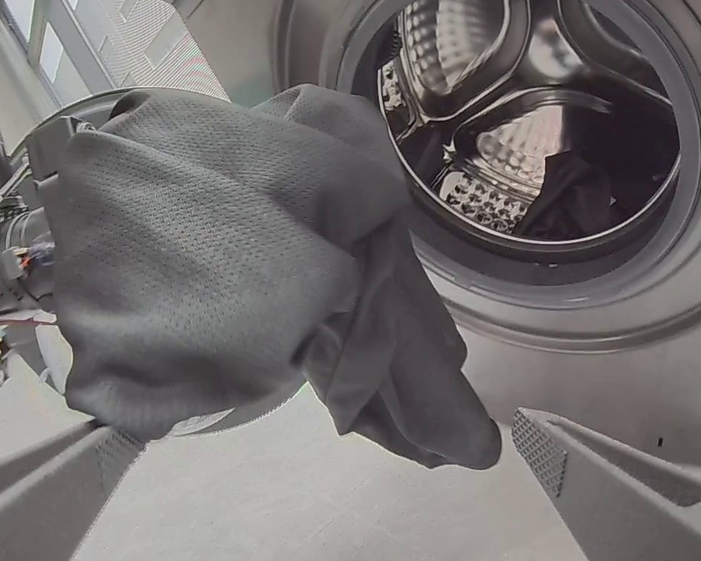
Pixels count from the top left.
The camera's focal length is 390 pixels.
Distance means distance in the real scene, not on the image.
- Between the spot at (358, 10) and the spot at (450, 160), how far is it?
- 42.6 cm
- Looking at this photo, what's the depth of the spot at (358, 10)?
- 26.4 cm
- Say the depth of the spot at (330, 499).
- 64.8 cm
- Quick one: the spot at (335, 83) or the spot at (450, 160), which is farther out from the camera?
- The spot at (450, 160)
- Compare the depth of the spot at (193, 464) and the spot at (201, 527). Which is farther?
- The spot at (193, 464)
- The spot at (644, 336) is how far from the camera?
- 32.2 cm
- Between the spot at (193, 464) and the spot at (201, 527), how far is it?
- 17.9 cm
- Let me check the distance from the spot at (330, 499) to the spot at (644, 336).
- 55.0 cm
